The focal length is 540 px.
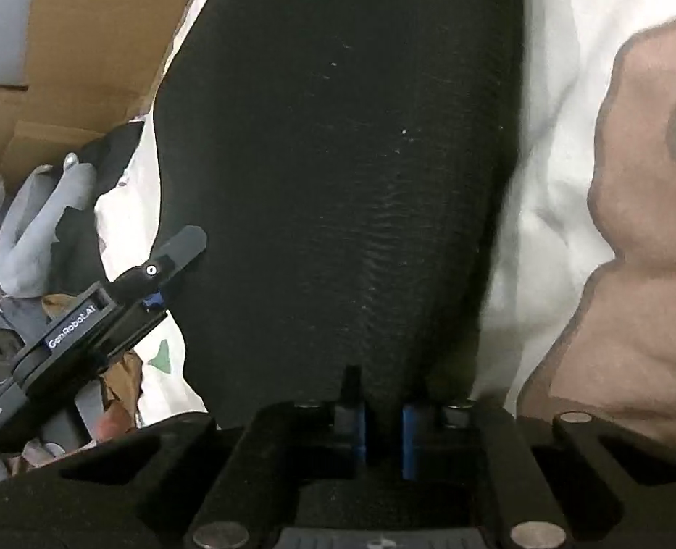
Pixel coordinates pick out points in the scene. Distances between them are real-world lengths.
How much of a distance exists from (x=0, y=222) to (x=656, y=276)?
1132 mm

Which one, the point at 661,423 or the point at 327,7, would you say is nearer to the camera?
the point at 661,423

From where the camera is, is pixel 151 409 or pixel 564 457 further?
pixel 151 409

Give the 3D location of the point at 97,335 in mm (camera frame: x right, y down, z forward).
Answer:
(-132, 34, 273)

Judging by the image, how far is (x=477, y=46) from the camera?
0.445ft

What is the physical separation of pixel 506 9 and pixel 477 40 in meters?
0.013

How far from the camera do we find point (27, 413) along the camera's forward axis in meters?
0.269

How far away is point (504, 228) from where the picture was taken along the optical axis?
0.152 m

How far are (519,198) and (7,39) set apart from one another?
2.831 feet

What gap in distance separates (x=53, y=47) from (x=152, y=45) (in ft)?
0.523

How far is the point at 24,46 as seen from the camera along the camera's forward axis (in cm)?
70.4

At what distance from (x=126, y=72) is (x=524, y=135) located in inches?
31.39

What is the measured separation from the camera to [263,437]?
0.086m

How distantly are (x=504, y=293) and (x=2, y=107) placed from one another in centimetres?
93.4

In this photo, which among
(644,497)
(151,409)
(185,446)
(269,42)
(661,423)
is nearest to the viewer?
(644,497)

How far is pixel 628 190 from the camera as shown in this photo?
114 millimetres

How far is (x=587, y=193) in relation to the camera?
0.411ft

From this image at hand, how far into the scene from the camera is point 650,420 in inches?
4.24

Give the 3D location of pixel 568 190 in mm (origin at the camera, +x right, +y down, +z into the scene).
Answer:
(60, -22, 131)

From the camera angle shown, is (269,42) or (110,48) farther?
(110,48)

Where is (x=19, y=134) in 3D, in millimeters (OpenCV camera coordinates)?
(-581, -243, 827)

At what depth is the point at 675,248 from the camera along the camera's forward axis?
0.104 meters

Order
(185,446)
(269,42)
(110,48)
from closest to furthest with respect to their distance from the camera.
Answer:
(185,446) → (269,42) → (110,48)
